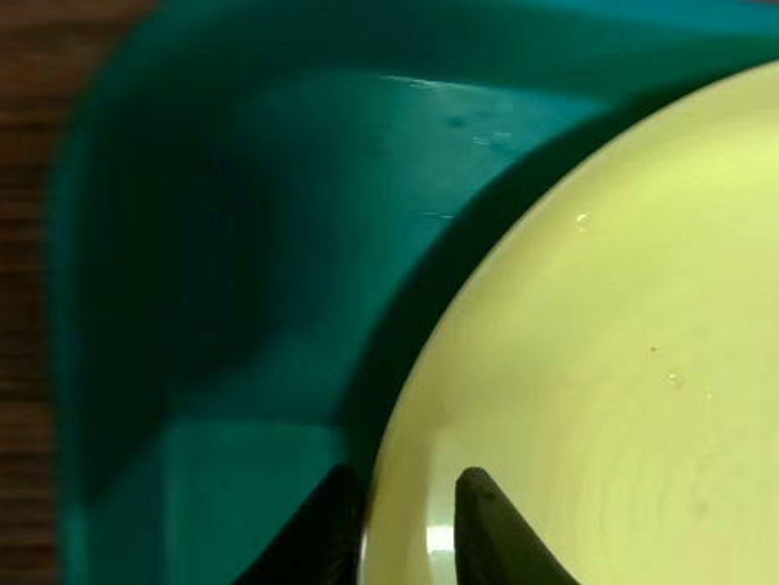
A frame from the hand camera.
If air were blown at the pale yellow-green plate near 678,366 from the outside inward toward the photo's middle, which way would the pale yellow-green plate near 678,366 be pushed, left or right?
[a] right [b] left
b
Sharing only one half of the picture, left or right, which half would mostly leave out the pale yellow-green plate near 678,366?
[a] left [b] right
a
